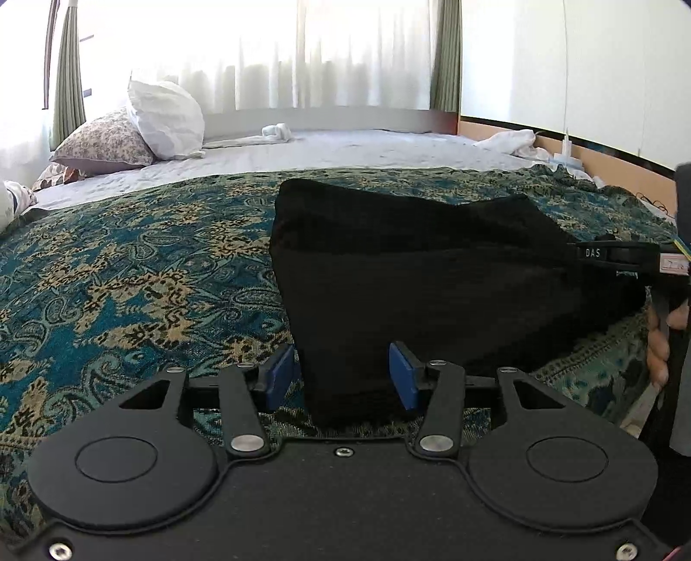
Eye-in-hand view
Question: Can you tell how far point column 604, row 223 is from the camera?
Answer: 43.0 centimetres

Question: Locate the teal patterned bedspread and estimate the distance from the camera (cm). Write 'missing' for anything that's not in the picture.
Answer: column 128, row 277, 25.8 centimetres

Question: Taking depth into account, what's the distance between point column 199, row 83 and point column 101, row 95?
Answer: 58.3 centimetres

